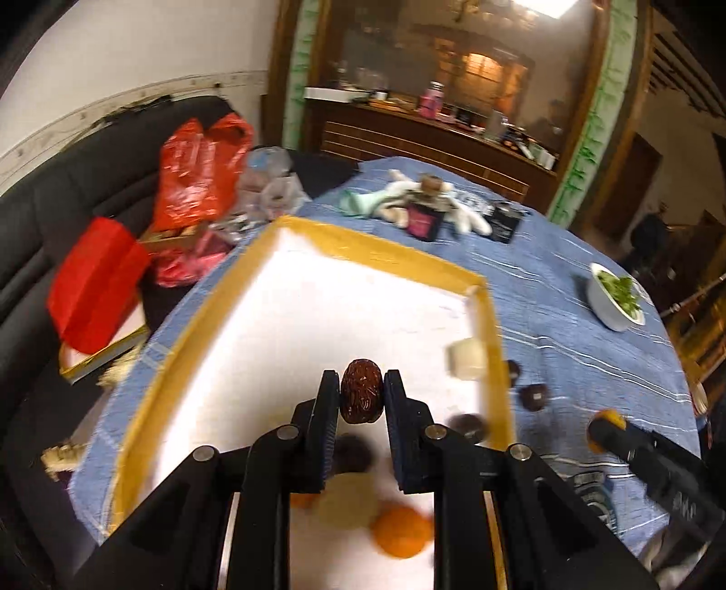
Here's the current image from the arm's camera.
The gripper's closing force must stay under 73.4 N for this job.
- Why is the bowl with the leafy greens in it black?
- It isn't black; it's white.
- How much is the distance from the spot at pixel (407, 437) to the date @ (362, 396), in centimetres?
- 3.9 centimetres
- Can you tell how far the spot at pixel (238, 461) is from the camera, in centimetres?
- 6.6 centimetres
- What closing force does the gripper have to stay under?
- It has to stay under 73.4 N.
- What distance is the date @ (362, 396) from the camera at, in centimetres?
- 11.1 centimetres
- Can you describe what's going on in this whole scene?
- A black two-fingered gripper is holding a small, wrinkled, reddish-brown item above a white board with a yellow border, where several round objects lie. The board rests on a table with a blue cloth, next to a dark sofa with red bags on it. Behind the table is a wooden-framed mirror or window with assorted items on the ledge below it.
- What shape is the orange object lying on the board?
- Round, like a ball.
